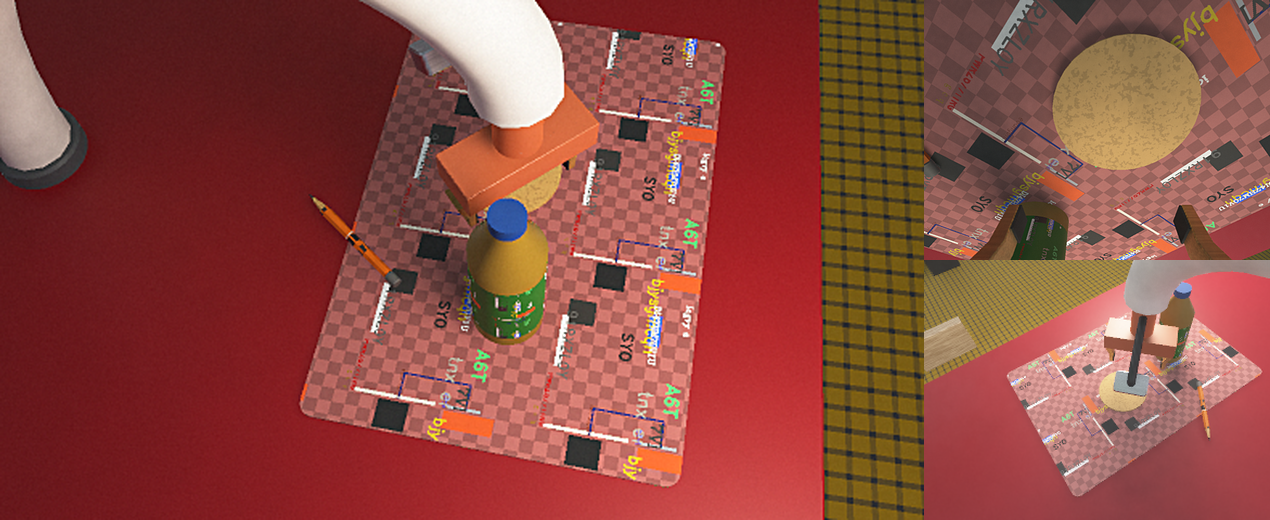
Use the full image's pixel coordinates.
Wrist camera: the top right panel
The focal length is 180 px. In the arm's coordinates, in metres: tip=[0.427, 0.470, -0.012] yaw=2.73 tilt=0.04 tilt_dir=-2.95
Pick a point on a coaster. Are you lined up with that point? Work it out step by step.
Coaster: pixel (1126, 101)
Spot straight below the gripper: (1097, 163)
Gap right in the image ≈ 0.020 m
Gap up in the image ≈ 0.058 m
Image right, in the arm's axes = (cos(yaw), sin(yaw)) = (cos(2.73), sin(2.73)) = (-0.916, 0.400)
Image up, in the arm's axes = (-sin(yaw), cos(yaw)) = (-0.400, -0.916)
Move = gap right · image right + gap up · image up = 0.020 · (-0.916, 0.400) + 0.058 · (-0.400, -0.916) = (-0.042, -0.045) m
New position = tip + move = (0.427, 0.470) + (-0.042, -0.045) = (0.385, 0.425) m
Length of the move = √((-0.042)² + (-0.045)²) = 0.062 m
Lined up (within 0.02 m)? 0.062 ≥ 0.02, so no
